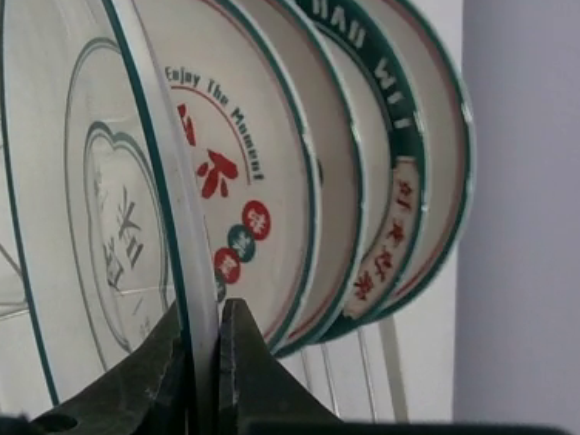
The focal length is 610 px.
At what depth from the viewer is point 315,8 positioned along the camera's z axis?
0.29 meters

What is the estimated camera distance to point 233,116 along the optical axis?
26.2 centimetres

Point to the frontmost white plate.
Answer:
(90, 147)

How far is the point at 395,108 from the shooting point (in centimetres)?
27.2

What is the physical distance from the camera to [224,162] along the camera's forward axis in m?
0.27

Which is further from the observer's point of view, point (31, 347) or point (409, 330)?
point (409, 330)

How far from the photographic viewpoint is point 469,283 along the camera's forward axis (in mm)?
604

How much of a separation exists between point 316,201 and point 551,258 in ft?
1.22

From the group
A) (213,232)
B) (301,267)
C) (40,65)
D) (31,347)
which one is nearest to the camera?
(40,65)

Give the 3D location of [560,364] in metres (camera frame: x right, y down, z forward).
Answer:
(0.228, 0.125, 0.528)

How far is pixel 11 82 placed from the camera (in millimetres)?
234

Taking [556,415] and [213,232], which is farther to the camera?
[556,415]

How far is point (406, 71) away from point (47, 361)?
20.1 cm

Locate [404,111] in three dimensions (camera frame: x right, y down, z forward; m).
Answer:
(0.049, -0.045, 0.268)

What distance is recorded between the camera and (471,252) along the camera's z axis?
604 mm

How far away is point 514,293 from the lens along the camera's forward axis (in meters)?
0.57

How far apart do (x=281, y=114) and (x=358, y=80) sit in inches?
2.04

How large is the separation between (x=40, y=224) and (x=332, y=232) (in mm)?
123
